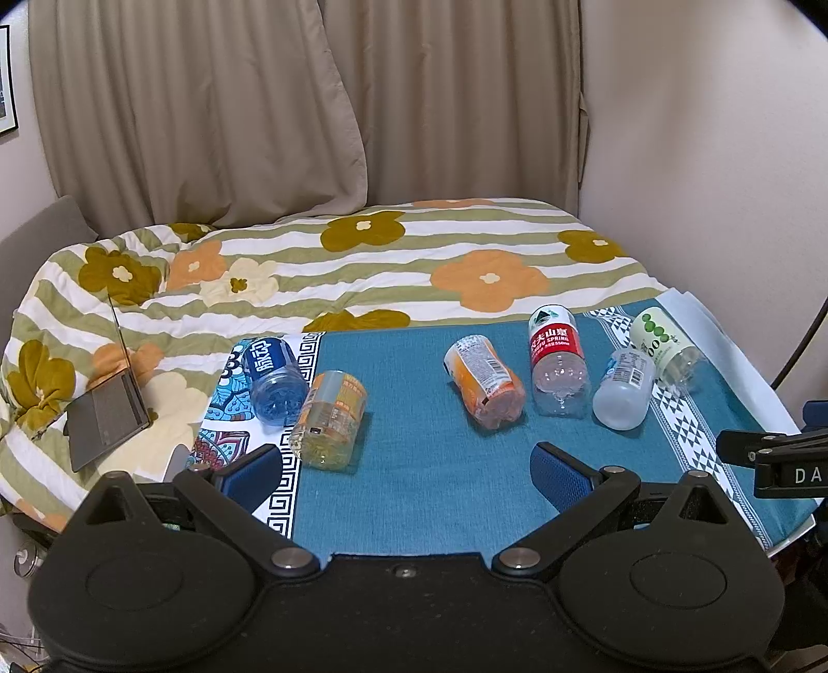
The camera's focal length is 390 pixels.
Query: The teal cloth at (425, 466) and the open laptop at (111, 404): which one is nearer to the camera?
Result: teal cloth
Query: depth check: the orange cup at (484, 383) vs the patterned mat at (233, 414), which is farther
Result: patterned mat
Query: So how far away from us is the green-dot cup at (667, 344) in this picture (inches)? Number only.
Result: 14.8
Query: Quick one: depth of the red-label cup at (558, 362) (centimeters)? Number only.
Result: 36.6
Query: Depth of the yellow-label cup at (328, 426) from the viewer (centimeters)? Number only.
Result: 32.4
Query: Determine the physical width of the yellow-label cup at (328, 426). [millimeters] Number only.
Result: 53
